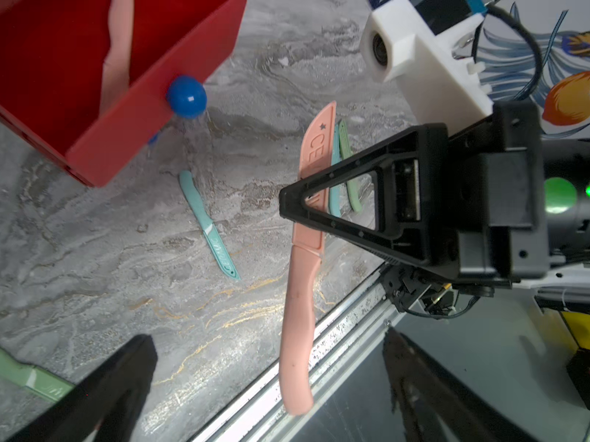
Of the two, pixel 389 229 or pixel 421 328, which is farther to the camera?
pixel 421 328

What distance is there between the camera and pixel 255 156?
1.310 ft

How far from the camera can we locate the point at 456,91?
153mm

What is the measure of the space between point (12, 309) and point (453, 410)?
0.407 metres

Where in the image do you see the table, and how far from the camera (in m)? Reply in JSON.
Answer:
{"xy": [76, 248], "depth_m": 0.285}

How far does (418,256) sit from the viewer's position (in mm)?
148

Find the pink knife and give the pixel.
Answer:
[299,306]

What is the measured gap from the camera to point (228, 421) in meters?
0.331

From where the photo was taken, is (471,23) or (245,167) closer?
(471,23)

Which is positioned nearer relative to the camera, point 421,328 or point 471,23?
point 471,23

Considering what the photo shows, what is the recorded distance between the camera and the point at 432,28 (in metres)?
0.167

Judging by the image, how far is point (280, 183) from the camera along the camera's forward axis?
0.410 metres

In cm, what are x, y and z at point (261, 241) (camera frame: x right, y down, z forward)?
(-5.4, 2.8, 38.3)

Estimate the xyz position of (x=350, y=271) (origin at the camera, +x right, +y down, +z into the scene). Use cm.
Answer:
(9.2, 8.0, 44.0)

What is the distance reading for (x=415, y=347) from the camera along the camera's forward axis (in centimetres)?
8.7

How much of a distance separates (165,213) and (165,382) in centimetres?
20.3

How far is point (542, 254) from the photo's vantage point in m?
0.119

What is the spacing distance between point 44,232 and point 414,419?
393mm

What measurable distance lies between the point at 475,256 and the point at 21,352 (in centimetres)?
42.6
